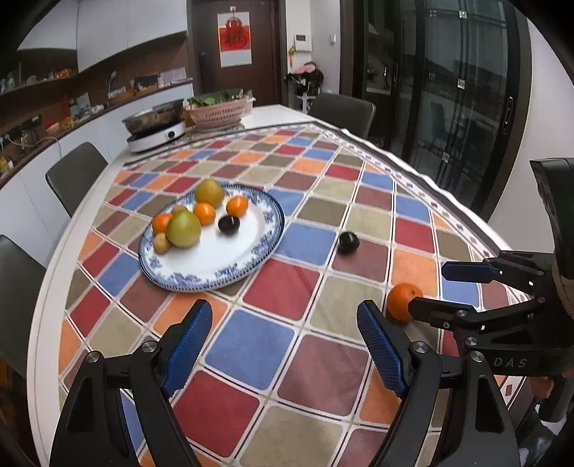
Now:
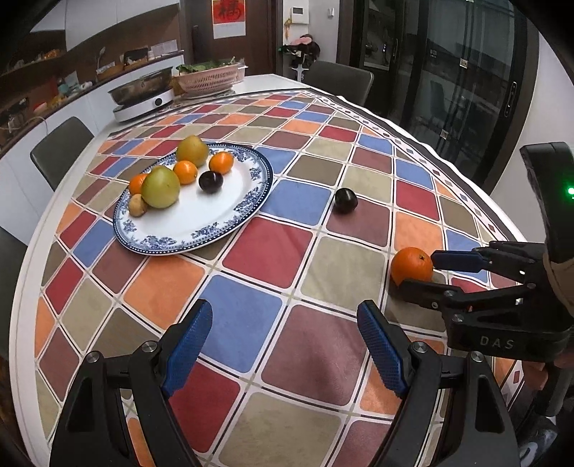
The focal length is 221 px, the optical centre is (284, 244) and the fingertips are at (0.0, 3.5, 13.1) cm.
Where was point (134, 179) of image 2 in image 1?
[157, 217]
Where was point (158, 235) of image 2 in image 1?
[183, 273]
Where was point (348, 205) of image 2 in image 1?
[350, 247]
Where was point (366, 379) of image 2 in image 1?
[365, 392]
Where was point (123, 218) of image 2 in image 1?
[148, 254]
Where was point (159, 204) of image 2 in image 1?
[182, 244]
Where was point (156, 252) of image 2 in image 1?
[183, 288]
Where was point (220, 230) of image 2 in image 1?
[240, 271]
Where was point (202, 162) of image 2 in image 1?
[220, 204]
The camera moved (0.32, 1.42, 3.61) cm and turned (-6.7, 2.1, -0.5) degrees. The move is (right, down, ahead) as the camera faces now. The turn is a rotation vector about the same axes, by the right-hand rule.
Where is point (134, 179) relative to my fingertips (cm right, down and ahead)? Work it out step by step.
Same point in image 1: (157, 217)
Lens distortion: too large to triangulate
Estimated depth ≈ 23.0 cm
Right of the camera ≈ -19.5 cm
Down from the camera ≈ -8.5 cm
Offset = (right, down, depth) - fingertips = (-19.5, -8.5, 23.0) - (0.0, 3.5, 13.1) = (-19.5, -12.0, 9.9) cm
Would closing now pinch that exact spot? no
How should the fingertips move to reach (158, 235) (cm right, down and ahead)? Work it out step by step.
Same point in image 1: (183, 273)
Lens distortion: too large to triangulate
Estimated depth ≈ 20.7 cm
Right of the camera ≈ -13.4 cm
Down from the camera ≈ -0.9 cm
Offset = (right, down, depth) - fingertips = (-13.4, -0.9, 20.7) - (0.0, 3.5, 13.1) = (-13.4, -4.4, 7.6) cm
Would closing now pinch that exact spot? no
